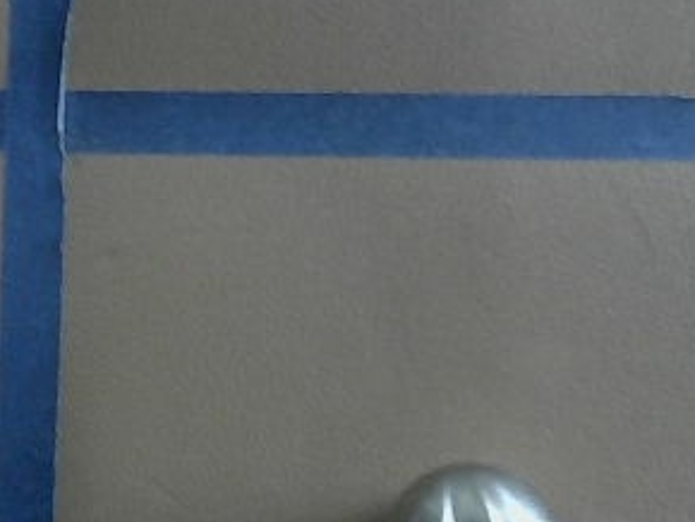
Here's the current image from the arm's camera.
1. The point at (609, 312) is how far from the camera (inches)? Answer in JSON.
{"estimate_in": 6.5}
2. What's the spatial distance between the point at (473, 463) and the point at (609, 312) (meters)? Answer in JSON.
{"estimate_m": 0.030}
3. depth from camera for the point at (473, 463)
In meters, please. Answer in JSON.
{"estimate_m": 0.161}
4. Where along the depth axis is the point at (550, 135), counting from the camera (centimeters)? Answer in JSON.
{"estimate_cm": 16.8}
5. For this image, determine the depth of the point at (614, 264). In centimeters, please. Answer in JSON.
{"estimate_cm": 16.5}
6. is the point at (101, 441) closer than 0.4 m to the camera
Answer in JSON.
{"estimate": true}
